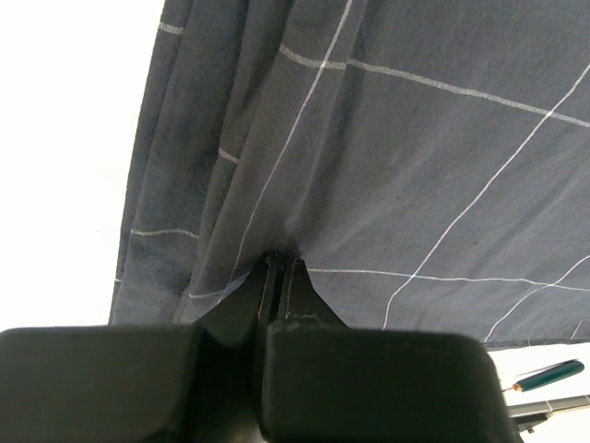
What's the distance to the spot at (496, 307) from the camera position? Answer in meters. 0.226
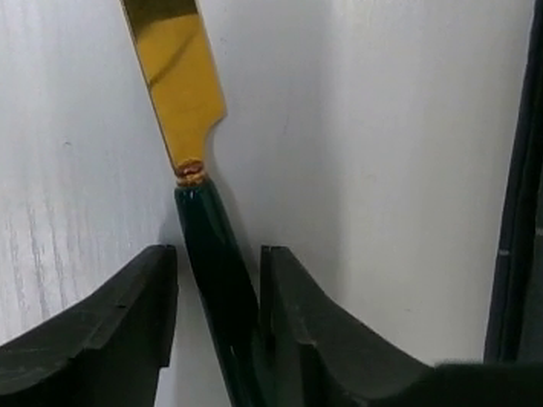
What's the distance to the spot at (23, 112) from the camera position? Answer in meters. 0.137
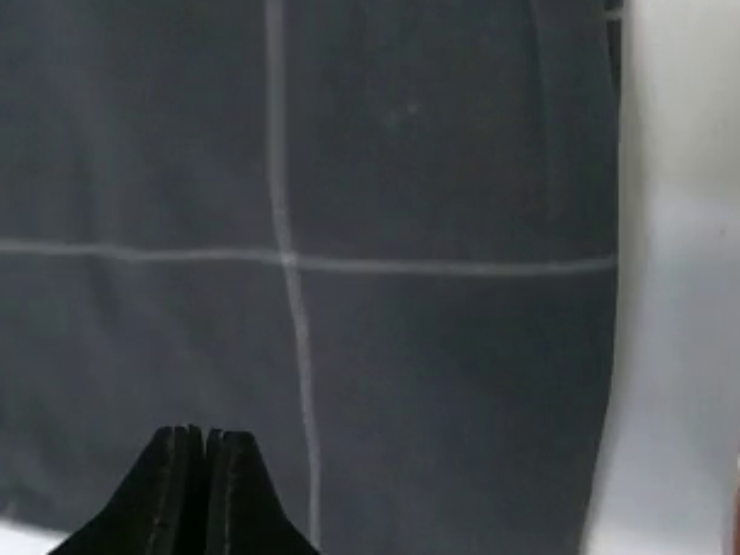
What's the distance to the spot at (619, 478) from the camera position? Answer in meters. 0.197
